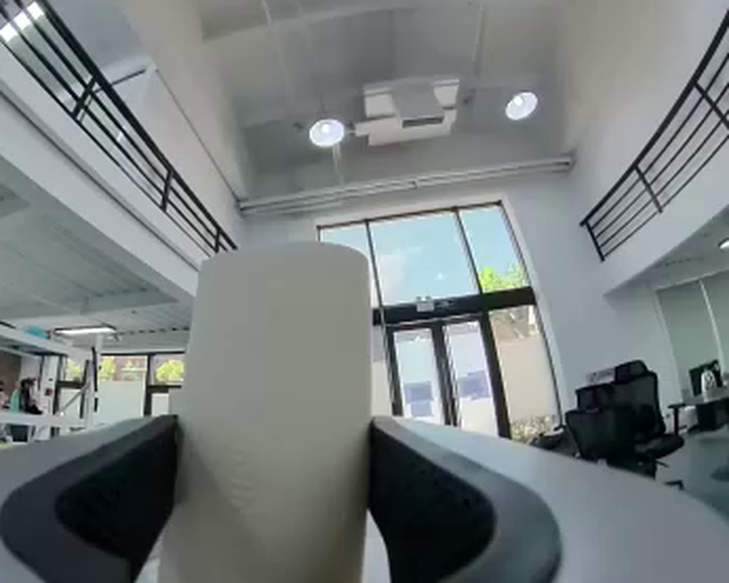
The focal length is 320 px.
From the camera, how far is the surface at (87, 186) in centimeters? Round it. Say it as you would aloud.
One hundred fifty-one centimetres.
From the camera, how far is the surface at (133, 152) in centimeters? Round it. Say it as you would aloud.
Two hundred forty centimetres.
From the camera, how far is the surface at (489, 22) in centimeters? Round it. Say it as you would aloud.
Four hundred twenty-two centimetres.
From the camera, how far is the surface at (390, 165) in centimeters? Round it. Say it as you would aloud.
Five hundred ninety-three centimetres.
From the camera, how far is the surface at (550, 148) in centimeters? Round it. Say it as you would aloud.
Six hundred one centimetres.
